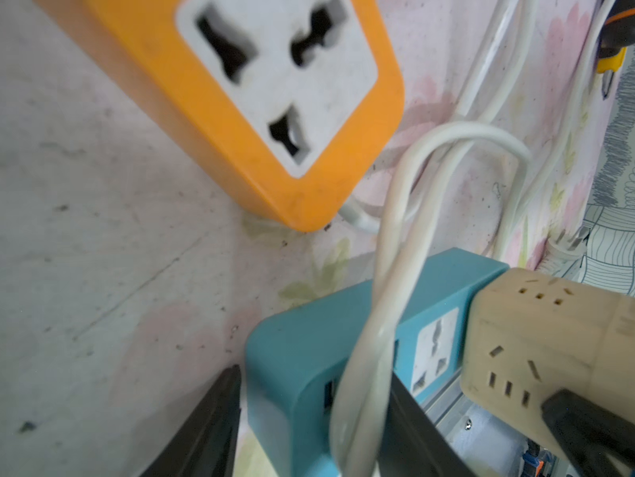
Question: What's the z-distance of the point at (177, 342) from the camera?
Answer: 0.081 m

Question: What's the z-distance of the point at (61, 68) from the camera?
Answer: 0.052 m

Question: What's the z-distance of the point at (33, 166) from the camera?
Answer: 0.053 m

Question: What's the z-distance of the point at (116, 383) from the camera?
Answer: 0.073 m

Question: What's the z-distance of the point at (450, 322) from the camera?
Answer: 0.127 m

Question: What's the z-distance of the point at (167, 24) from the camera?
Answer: 0.038 m

